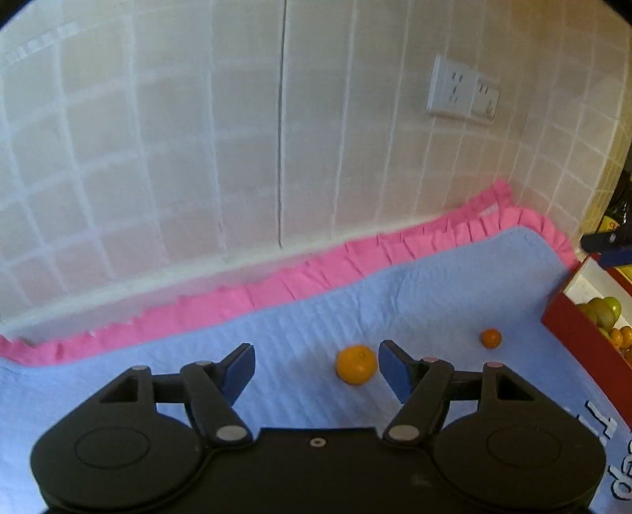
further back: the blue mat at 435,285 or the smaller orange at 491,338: The blue mat
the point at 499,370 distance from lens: 0.083 m
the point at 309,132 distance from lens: 0.303 m
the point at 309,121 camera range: 0.294 m
